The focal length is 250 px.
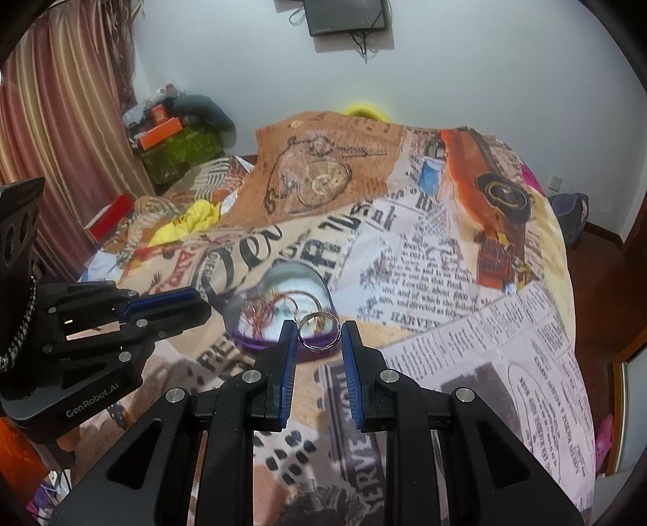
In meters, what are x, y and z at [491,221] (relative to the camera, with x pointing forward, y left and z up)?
(0.415, -0.362, 0.094)

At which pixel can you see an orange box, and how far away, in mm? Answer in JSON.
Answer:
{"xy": [160, 133], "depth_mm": 1128}

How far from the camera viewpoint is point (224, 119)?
1368 mm

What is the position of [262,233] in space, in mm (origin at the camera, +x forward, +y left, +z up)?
(358, 77, 50)

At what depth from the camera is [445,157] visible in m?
0.541

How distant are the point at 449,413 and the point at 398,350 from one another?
0.463 feet

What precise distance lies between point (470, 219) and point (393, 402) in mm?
448

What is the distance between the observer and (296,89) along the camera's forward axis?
1162 millimetres

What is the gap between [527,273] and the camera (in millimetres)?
220

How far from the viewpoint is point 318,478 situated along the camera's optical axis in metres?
0.125

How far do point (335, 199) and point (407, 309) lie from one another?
31.5 centimetres

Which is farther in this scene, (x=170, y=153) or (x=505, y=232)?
(x=170, y=153)

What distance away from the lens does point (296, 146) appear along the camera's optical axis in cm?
55.8

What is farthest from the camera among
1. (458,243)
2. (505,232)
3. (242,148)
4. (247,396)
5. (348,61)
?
(242,148)

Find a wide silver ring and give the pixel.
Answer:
[319,332]

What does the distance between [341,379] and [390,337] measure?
0.188 ft

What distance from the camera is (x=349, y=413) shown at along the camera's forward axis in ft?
0.528

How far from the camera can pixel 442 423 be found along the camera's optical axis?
0.060 meters

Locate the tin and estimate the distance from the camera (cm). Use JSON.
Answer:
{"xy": [250, 340], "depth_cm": 20.1}

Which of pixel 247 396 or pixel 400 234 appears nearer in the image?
pixel 247 396
